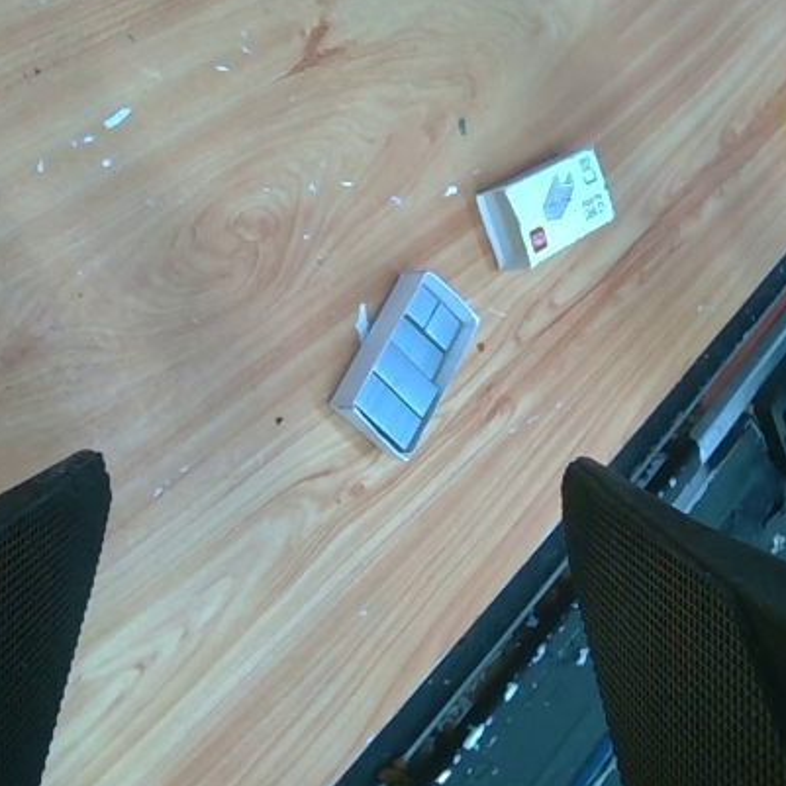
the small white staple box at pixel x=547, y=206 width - 1.2 inches
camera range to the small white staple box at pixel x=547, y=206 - 12.3 inches
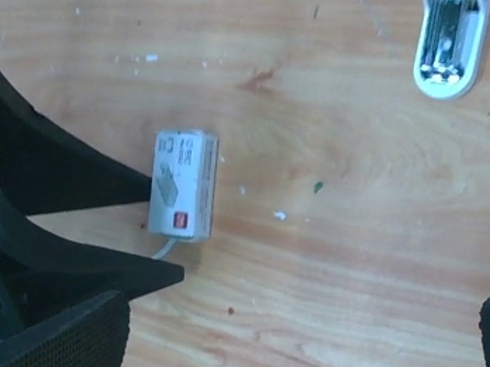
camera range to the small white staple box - 12.6 inches
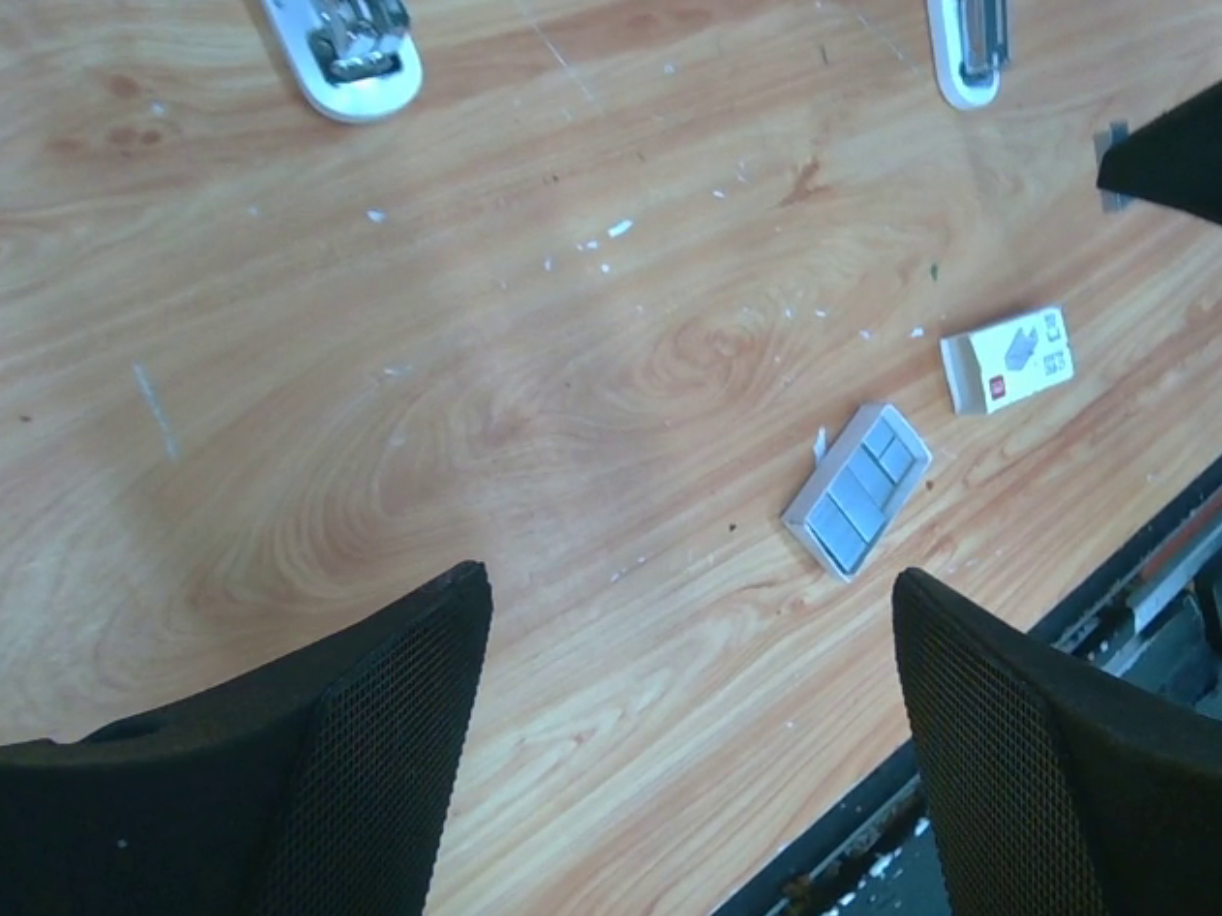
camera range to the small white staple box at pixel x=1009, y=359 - 12.5 inches
